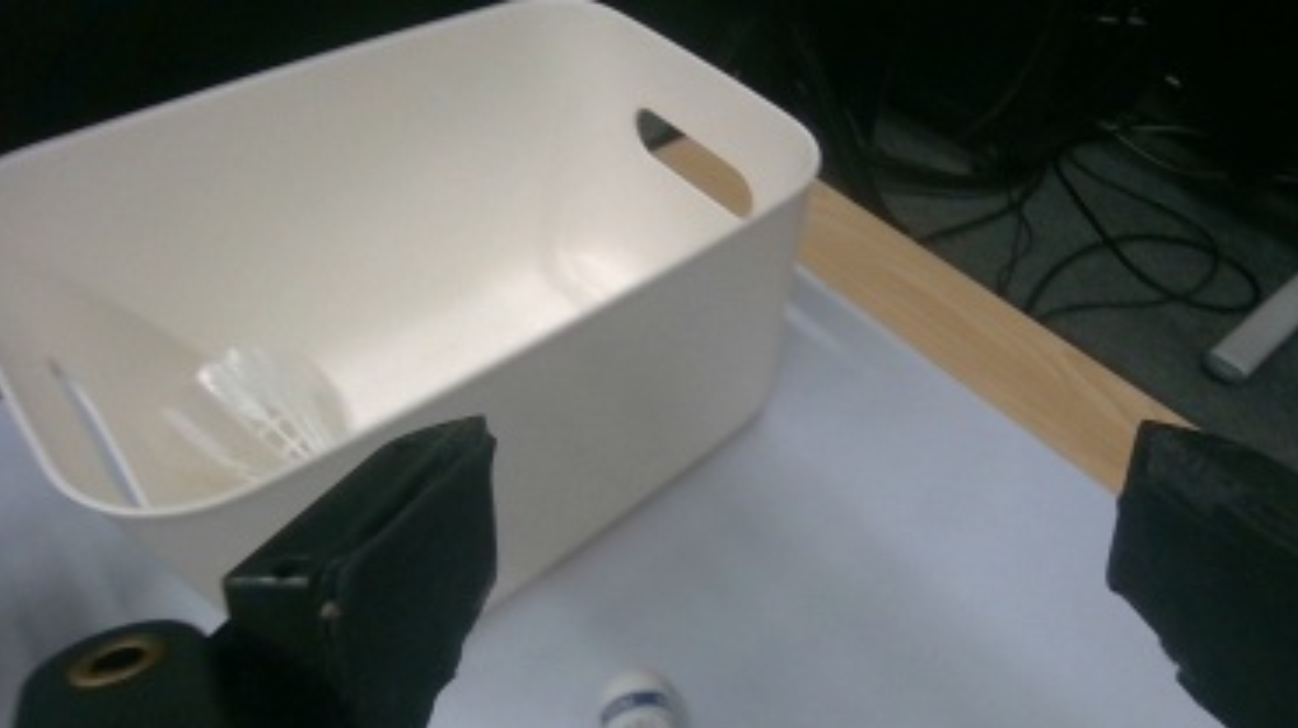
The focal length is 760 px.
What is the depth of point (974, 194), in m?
1.618
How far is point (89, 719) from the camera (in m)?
0.054
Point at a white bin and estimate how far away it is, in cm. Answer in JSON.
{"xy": [400, 211], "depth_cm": 36.6}
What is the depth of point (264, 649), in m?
0.062
